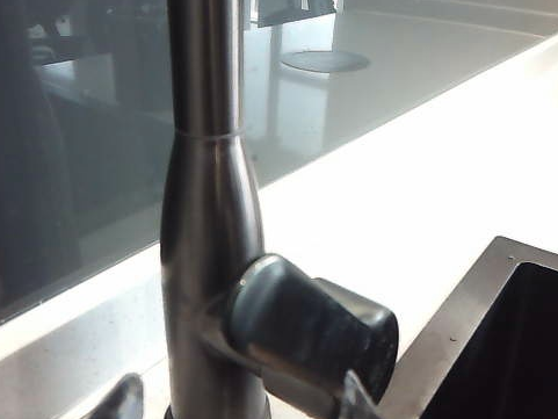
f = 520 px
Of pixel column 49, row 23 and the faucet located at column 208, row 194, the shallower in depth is the faucet located at column 208, row 194.
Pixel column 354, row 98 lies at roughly 43.5 cm from the camera.
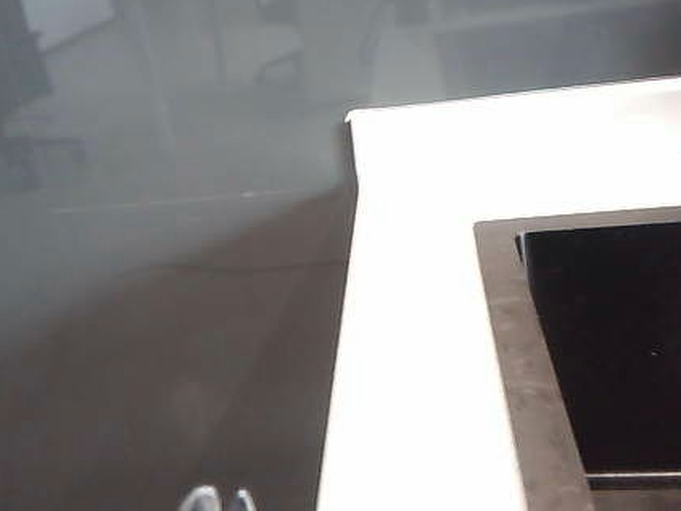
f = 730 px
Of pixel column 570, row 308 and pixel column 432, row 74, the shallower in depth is pixel column 570, row 308.
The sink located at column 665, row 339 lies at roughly 51.5 cm from the camera.
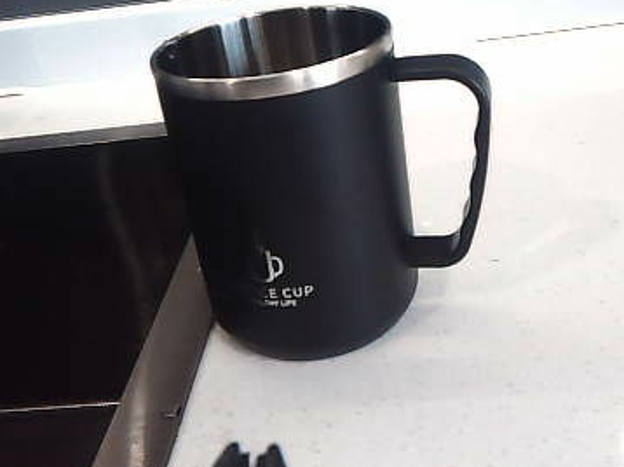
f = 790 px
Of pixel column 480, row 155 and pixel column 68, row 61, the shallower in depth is pixel column 480, row 155.
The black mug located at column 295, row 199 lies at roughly 25.2 cm from the camera.
